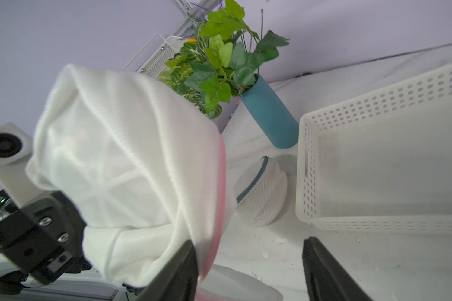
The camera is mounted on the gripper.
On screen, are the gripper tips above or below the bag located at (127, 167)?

below

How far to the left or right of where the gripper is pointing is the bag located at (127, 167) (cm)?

6.8 centimeters left

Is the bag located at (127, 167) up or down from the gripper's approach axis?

up

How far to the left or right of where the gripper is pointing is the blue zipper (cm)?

1.0 centimeters right

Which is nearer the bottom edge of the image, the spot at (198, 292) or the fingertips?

the spot at (198, 292)

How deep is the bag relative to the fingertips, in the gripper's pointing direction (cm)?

2.1 centimeters

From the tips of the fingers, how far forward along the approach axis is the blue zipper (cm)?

27.8 centimeters

